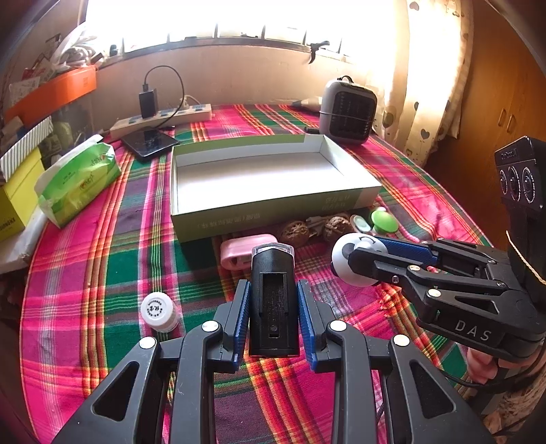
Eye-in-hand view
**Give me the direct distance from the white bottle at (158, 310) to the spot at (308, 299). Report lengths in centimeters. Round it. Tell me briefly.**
~10 cm

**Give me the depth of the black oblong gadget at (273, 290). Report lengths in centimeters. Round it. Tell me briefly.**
Roughly 11 cm from the viewpoint.

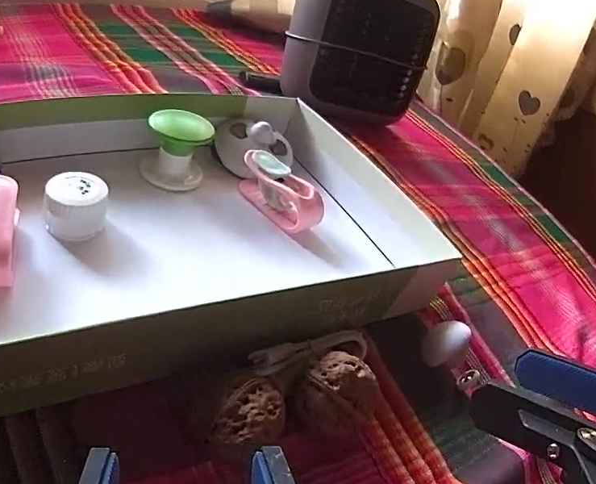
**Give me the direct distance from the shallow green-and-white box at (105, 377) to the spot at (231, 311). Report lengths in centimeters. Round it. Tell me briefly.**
~4 cm

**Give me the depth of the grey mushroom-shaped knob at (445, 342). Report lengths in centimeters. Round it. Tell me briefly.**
Roughly 20 cm from the viewpoint.

